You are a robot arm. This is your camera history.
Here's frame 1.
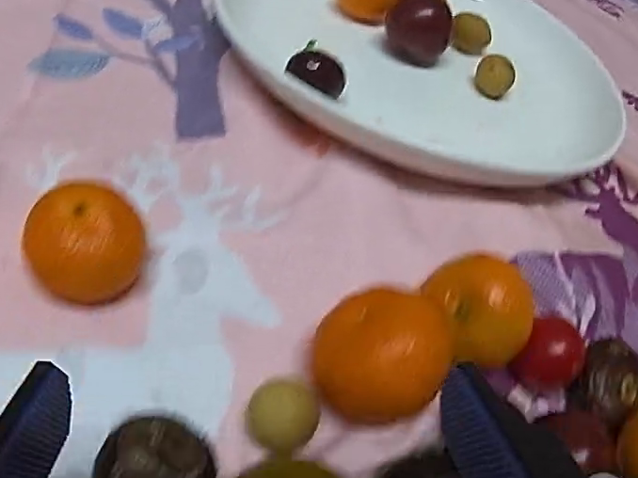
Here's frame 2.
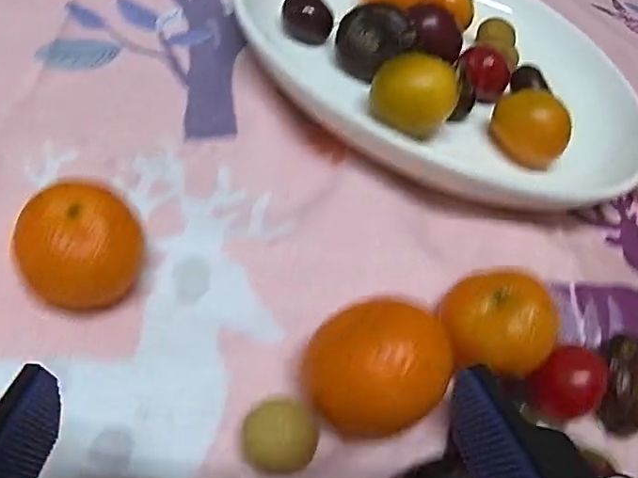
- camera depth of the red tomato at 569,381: 0.172 metres
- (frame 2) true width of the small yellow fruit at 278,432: 0.023 metres
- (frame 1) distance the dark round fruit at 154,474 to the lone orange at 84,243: 0.078 metres
